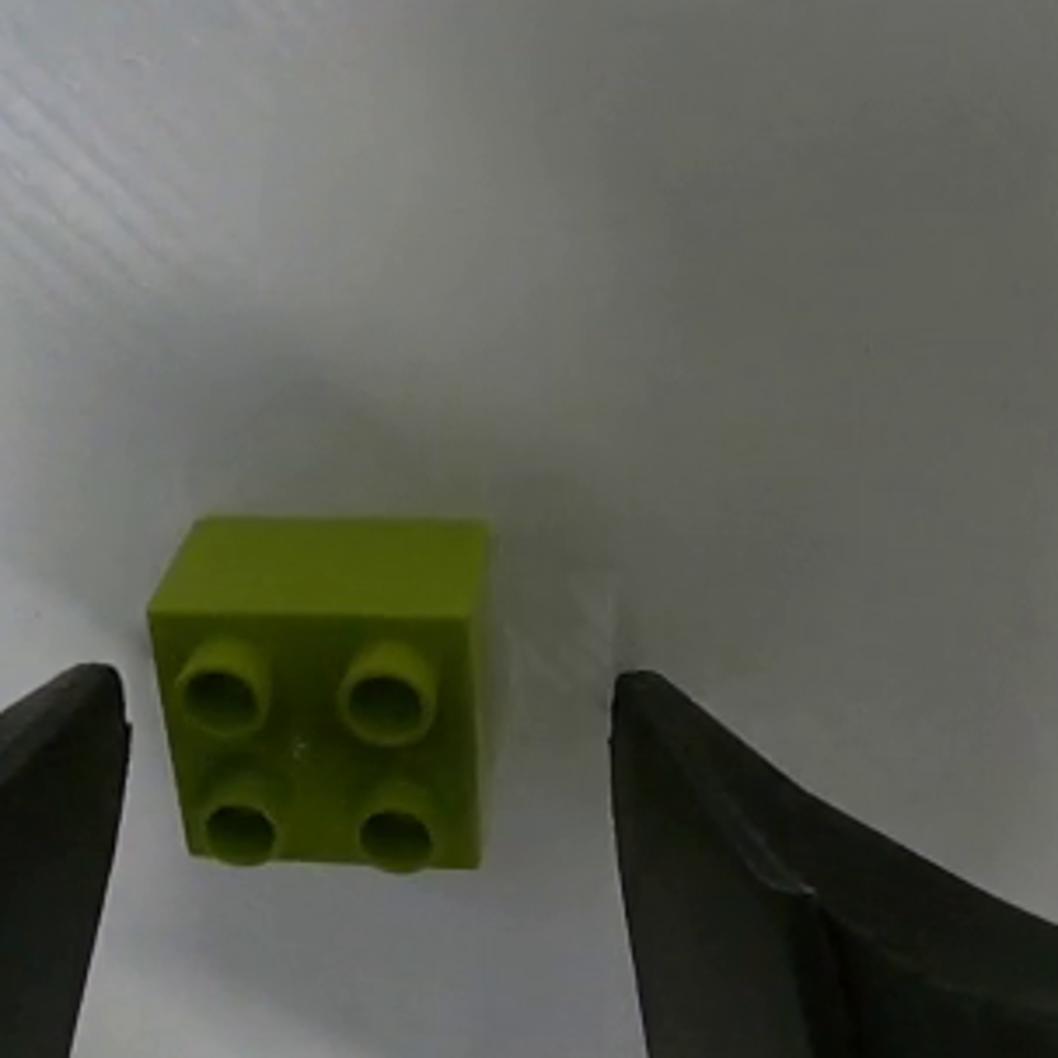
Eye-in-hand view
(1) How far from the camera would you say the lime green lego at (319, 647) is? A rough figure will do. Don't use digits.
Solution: five inches
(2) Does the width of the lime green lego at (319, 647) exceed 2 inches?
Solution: no
